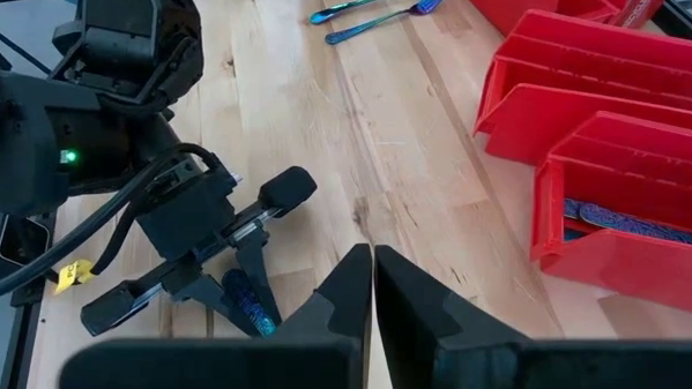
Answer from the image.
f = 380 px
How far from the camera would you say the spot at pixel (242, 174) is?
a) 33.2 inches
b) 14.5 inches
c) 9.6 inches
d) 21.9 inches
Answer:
b
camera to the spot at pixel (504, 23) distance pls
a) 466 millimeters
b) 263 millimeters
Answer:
a
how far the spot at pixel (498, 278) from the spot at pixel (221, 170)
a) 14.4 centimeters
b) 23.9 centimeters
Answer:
b
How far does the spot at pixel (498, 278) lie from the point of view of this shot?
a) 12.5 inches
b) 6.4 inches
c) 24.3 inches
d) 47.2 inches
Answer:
a
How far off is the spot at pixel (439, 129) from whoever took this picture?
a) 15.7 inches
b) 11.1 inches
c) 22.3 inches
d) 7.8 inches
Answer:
a
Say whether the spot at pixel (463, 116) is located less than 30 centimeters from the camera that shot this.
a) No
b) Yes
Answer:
a
